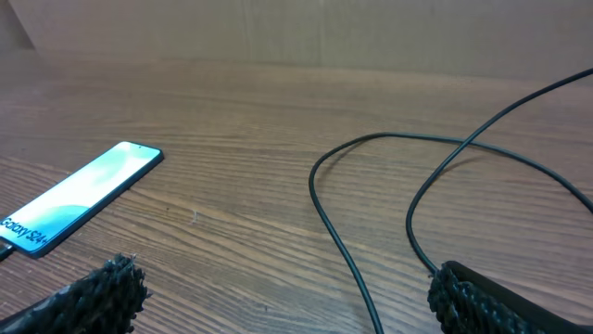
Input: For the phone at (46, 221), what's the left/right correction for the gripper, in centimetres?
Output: left by 23.5
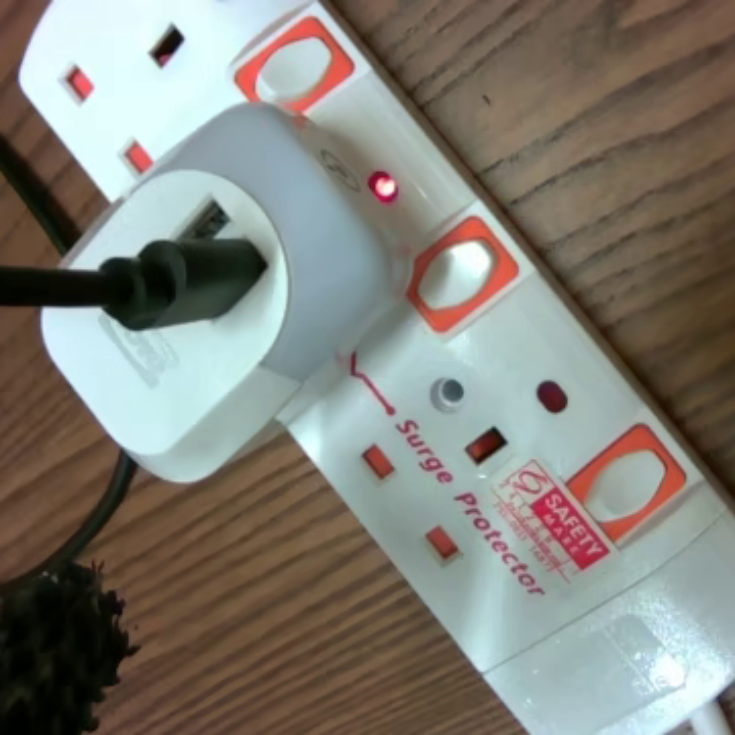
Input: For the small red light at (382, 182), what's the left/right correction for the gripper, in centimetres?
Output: left by 1.4
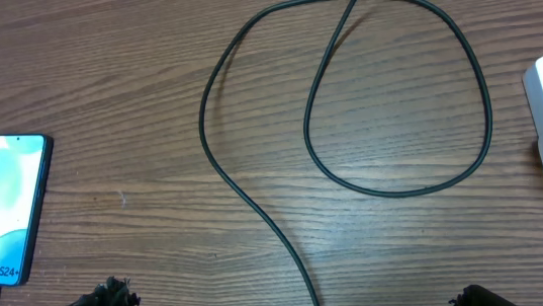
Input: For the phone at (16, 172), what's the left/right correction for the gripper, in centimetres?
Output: left by 30.7
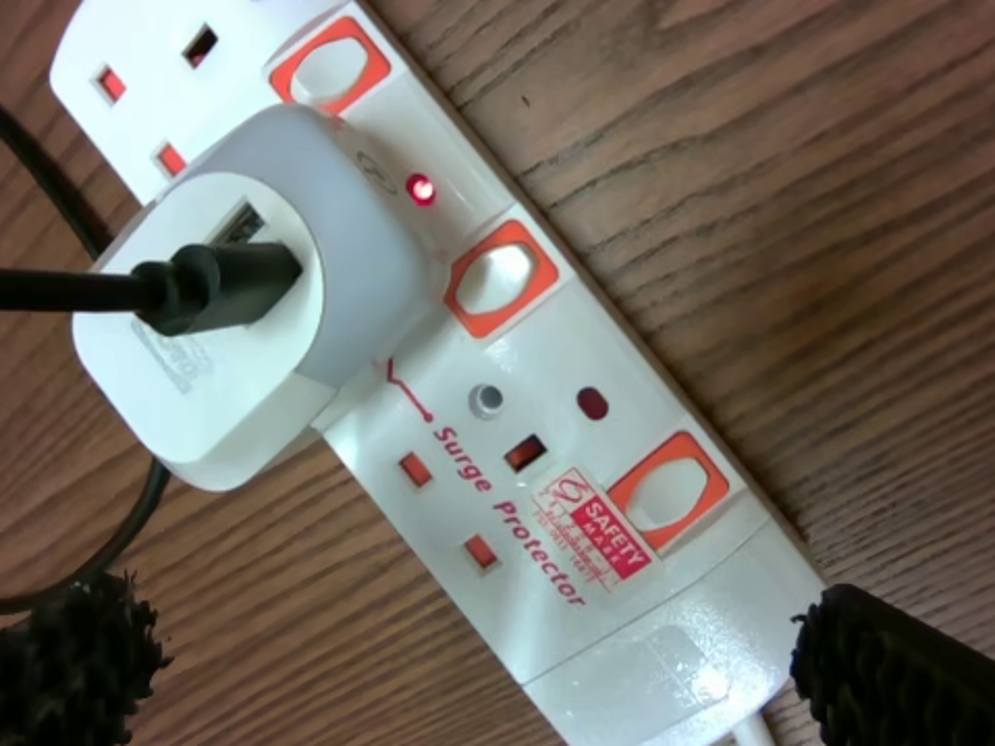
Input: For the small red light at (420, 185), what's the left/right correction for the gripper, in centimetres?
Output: left by 1.4
